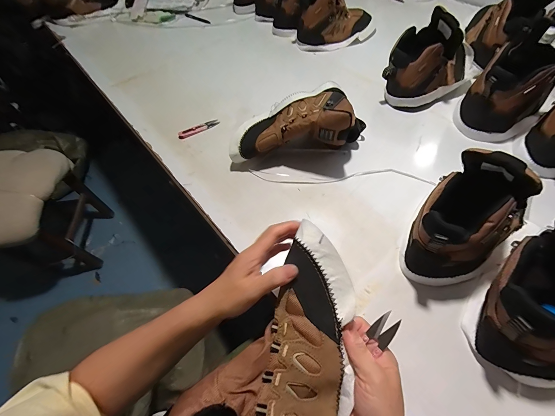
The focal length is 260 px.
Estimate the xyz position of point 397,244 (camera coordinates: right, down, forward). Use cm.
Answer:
(20.6, 6.3, 44.7)

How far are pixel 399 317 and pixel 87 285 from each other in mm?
1378

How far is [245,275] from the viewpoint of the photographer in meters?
0.279

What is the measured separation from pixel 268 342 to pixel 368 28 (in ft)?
3.202

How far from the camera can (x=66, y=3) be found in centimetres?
101.0

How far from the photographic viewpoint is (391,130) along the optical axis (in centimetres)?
67.8

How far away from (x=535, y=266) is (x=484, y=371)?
0.499ft

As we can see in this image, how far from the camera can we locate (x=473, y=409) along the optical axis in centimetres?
32.2

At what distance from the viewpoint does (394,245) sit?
17.59 inches

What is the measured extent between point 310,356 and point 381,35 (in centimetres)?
97.3

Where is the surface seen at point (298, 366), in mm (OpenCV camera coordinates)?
(21, 154, 253)

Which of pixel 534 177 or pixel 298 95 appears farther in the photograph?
pixel 298 95

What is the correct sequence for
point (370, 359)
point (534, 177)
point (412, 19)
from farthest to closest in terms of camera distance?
point (412, 19)
point (534, 177)
point (370, 359)

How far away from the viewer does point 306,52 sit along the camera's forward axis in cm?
83.1

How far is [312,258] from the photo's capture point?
0.910 ft

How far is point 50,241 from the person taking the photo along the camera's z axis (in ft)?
3.489

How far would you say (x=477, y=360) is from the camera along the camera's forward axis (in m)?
0.350

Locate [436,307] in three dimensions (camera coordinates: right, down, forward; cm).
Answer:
(23.8, 15.0, 38.9)

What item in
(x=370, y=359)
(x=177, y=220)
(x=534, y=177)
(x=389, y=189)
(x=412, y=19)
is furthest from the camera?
(x=177, y=220)

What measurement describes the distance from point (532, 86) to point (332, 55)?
0.511 metres

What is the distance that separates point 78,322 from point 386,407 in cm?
87.0

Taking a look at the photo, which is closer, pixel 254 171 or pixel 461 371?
pixel 461 371

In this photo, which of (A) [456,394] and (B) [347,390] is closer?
(B) [347,390]
